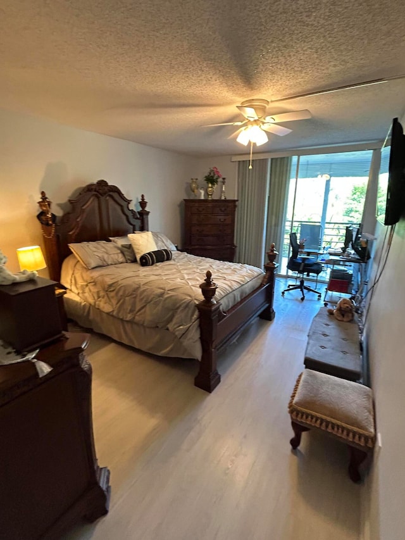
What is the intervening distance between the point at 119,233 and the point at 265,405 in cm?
293

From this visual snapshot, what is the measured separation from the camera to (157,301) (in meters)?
2.31

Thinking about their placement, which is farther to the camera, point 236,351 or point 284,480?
point 236,351

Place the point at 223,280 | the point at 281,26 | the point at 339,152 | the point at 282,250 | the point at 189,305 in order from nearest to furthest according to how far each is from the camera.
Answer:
the point at 281,26 → the point at 189,305 → the point at 223,280 → the point at 339,152 → the point at 282,250

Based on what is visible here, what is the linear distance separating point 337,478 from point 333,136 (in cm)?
372

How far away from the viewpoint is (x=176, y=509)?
1299mm

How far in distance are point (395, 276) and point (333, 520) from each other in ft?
4.39

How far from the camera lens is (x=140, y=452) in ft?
5.19

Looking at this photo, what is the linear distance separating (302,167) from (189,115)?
3076 mm

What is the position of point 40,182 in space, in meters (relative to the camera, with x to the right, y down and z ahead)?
(-1.85, -1.00, 2.89)

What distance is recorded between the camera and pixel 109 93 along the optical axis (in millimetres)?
2023

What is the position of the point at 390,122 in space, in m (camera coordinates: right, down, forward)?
(2.07, -1.63, 2.80)

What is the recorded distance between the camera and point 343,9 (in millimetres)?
1112

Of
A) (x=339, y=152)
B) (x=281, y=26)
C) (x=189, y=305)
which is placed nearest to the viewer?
(x=281, y=26)

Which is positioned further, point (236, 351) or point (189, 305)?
point (236, 351)

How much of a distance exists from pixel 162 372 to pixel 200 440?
2.49 ft

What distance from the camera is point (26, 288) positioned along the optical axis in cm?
94

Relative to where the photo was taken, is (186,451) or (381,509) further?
(186,451)

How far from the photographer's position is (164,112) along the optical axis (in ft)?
8.07

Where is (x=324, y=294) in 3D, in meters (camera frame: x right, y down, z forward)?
(2.08, 0.42, 4.33)

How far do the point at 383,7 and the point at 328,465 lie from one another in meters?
2.36

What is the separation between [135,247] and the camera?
3.27 meters

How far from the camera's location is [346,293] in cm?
371
